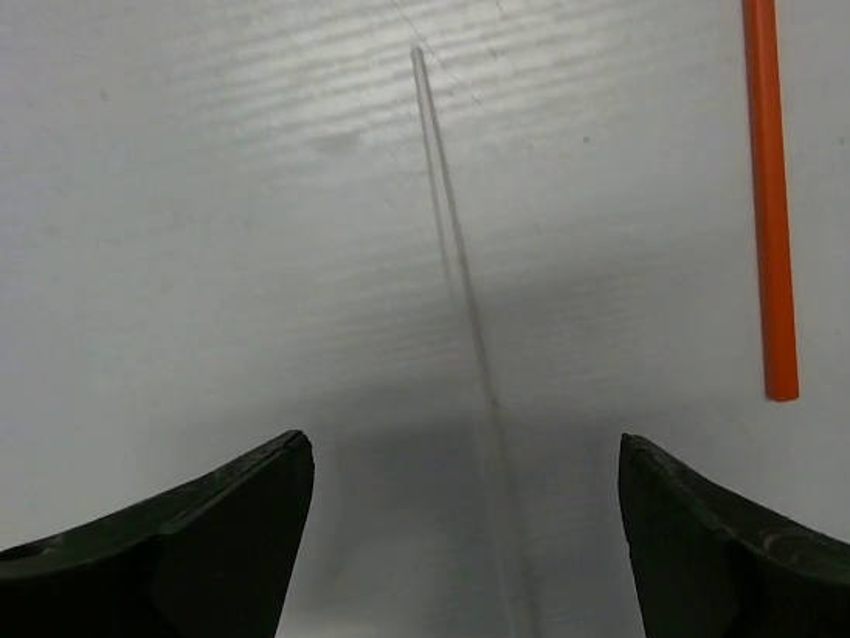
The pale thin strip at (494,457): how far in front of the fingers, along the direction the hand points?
I'd say 0.010 m.
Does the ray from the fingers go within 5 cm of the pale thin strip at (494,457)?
Yes
